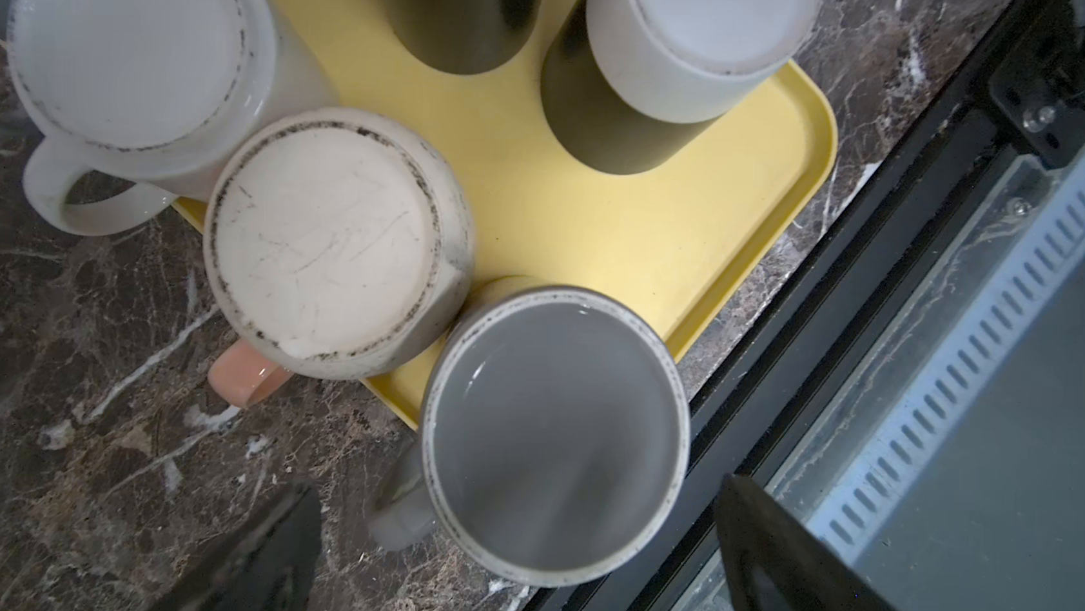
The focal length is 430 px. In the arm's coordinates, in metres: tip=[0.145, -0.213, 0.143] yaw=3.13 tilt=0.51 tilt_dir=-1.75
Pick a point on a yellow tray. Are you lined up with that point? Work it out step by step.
Yellow tray: at (661, 237)
Going straight down, the gripper lands at: (509, 463)
Offset right in the picture ≈ 0.093 m
Offset up in the picture ≈ 0.067 m
Picture right, in the arm's axes = (cos(yaw), sin(yaw)) = (cos(3.13), sin(3.13)) = (-1.000, 0.012)
Picture up, in the arm's axes = (-sin(yaw), cos(yaw)) = (-0.012, -1.000)
Move = offset right × picture right + offset up × picture up = 0.093 × (-1.000, 0.012) + 0.067 × (-0.012, -1.000) = (-0.094, -0.066) m
Goal = tip + move = (0.145, -0.213) + (-0.094, -0.066) = (0.051, -0.279) m
Length of the move = √((-0.094)² + (-0.066)²) = 0.115 m
Lined up (within 0.02 m)? 0.115 ≥ 0.02, so no
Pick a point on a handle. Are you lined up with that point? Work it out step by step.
Handle: at (55, 170)
Going straight down, the gripper lands at: (509, 463)
Offset right in the picture ≈ -0.150 m
Offset up in the picture ≈ 0.081 m
Picture right, in the arm's axes = (cos(yaw), sin(yaw)) = (cos(3.13), sin(3.13)) = (-1.000, 0.012)
Picture up, in the arm's axes = (-sin(yaw), cos(yaw)) = (-0.012, -1.000)
Move = offset right × picture right + offset up × picture up = -0.150 × (-1.000, 0.012) + 0.081 × (-0.012, -1.000) = (0.149, -0.083) m
Goal = tip + move = (0.145, -0.213) + (0.149, -0.083) = (0.294, -0.296) m
Length of the move = √(0.149² + (-0.083)²) = 0.171 m
Lined up (within 0.02 m)? 0.171 ≥ 0.02, so no
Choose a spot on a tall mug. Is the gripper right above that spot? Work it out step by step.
Tall mug: at (695, 11)
Going straight down, the gripper lands at: (509, 463)
Offset right in the picture ≈ 0.060 m
Offset up in the picture ≈ 0.124 m
Picture right, in the arm's axes = (cos(yaw), sin(yaw)) = (cos(3.13), sin(3.13)) = (-1.000, 0.012)
Picture up, in the arm's axes = (-sin(yaw), cos(yaw)) = (-0.012, -1.000)
Move = offset right × picture right + offset up × picture up = 0.060 × (-1.000, 0.012) + 0.124 × (-0.012, -1.000) = (-0.061, -0.123) m
Goal = tip + move = (0.145, -0.213) + (-0.061, -0.123) = (0.084, -0.336) m
Length of the move = √((-0.061)² + (-0.123)²) = 0.137 m
Lined up (within 0.02 m)? 0.137 ≥ 0.02, so no
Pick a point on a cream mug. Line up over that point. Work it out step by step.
Cream mug: at (158, 59)
Going straight down, the gripper lands at: (509, 463)
Offset right in the picture ≈ -0.110 m
Offset up in the picture ≈ 0.113 m
Picture right, in the arm's axes = (cos(yaw), sin(yaw)) = (cos(3.13), sin(3.13)) = (-1.000, 0.012)
Picture up, in the arm's axes = (-sin(yaw), cos(yaw)) = (-0.012, -1.000)
Move = offset right × picture right + offset up × picture up = -0.110 × (-1.000, 0.012) + 0.113 × (-0.012, -1.000) = (0.109, -0.114) m
Goal = tip + move = (0.145, -0.213) + (0.109, -0.114) = (0.254, -0.327) m
Length of the move = √(0.109² + (-0.114)²) = 0.158 m
Lined up already (within 0.02 m)? 0.158 ≥ 0.02, so no
